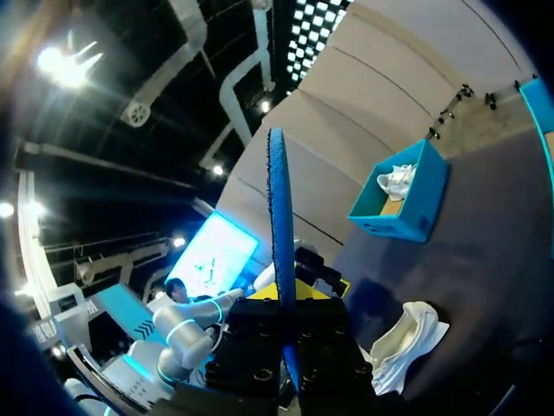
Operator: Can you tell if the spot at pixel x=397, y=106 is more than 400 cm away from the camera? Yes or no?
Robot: no
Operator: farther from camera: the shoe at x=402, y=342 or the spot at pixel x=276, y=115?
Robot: the spot at pixel x=276, y=115
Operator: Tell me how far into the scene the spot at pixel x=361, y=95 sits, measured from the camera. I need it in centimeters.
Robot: approx. 180.3 cm
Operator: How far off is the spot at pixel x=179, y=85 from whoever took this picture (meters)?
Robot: approx. 2.653 m
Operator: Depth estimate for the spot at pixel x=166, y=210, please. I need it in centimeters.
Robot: approx. 440.0 cm
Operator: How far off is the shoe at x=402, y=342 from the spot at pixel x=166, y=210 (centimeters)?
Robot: approx. 562.4 cm
